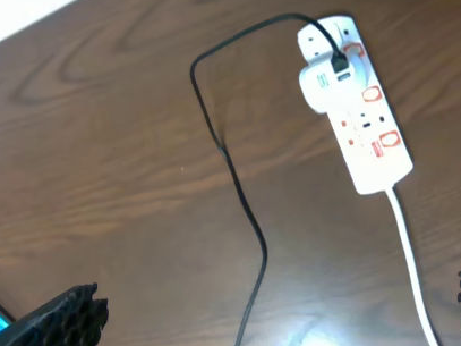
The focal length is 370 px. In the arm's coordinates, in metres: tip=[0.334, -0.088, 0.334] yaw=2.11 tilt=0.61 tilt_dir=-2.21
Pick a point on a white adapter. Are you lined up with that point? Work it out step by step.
White adapter: at (343, 94)
Going straight down, the gripper lands at: (343, 235)
Error right in the image ~ 0.008 m
Error up in the image ~ 0.147 m
Image right, in the arm's axes = (cos(yaw), sin(yaw)) = (cos(2.11), sin(2.11)) = (-0.513, 0.858)
Image up, in the arm's axes = (-sin(yaw), cos(yaw)) = (-0.858, -0.513)
Move = error right * image right + error up * image up = 0.008 * (-0.513, 0.858) + 0.147 * (-0.858, -0.513) = (-0.130, -0.069) m
Target = tip + move = (0.334, -0.088) + (-0.130, -0.069) = (0.204, -0.157) m
Length of the move = sqrt((-0.130)**2 + (-0.069)**2) = 0.147 m
Lined up (within 0.02 m)? 0.147 >= 0.02, so no
